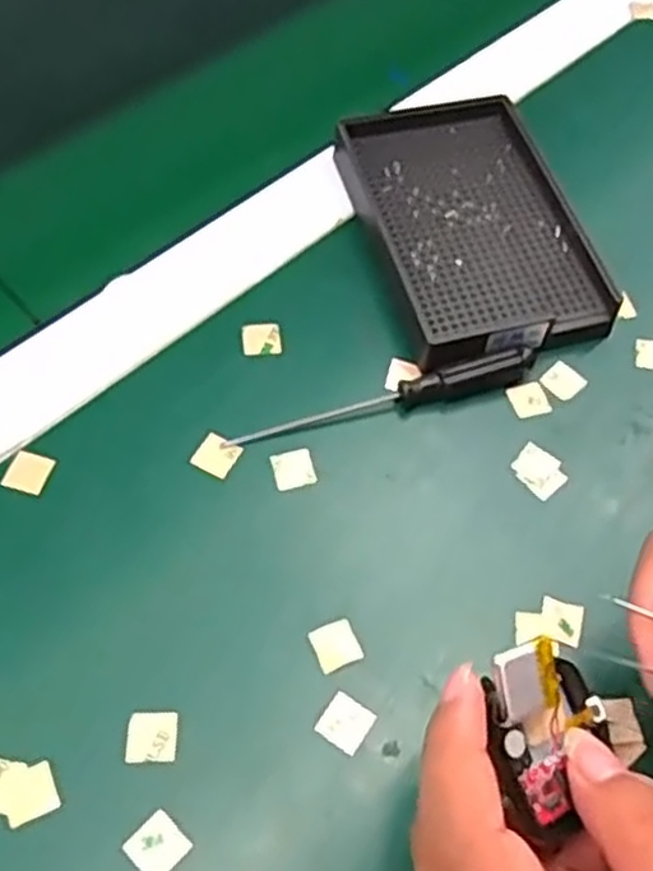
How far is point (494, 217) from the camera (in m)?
0.397
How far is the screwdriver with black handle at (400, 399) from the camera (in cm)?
35.8
